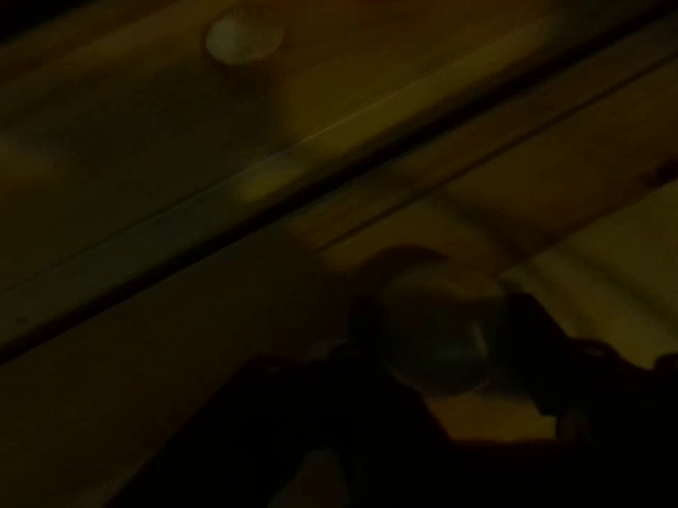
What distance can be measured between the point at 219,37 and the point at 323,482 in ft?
0.80

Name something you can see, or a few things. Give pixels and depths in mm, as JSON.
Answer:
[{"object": "round brown wooden knob", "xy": [438, 316], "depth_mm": 166}]

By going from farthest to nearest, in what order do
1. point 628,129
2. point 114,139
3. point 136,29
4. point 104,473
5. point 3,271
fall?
point 136,29 → point 114,139 → point 3,271 → point 628,129 → point 104,473

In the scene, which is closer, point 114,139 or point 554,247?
point 554,247

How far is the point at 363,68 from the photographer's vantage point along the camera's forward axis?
0.29 m

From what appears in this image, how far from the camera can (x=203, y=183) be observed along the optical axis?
26.6cm

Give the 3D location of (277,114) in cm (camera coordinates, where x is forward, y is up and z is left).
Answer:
(28.0, 7.5, 3.3)

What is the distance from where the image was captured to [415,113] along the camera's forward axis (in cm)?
26.5

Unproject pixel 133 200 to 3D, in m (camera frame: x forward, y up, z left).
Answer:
(0.268, 0.027, 0.105)

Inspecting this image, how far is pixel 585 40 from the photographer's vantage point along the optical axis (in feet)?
0.89

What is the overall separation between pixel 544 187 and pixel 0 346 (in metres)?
0.26

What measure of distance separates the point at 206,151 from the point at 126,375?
0.12 meters

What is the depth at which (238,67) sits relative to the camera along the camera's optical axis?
30.0 cm

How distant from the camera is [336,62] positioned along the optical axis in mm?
291

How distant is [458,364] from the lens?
0.537ft

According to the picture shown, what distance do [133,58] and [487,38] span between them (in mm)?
208

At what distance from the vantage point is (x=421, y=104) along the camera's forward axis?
268 mm

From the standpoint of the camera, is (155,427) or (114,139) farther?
(114,139)
